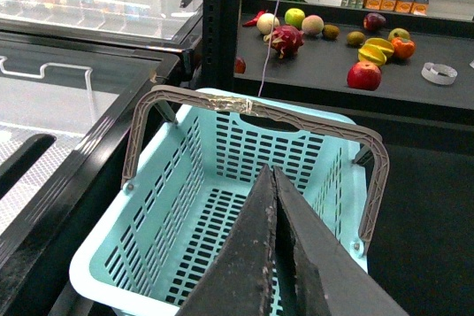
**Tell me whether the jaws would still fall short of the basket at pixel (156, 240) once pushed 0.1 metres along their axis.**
Yes

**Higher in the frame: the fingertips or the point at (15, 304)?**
The fingertips

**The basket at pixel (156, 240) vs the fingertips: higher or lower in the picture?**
Lower

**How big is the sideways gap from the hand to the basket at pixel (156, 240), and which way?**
Left 4.7 inches

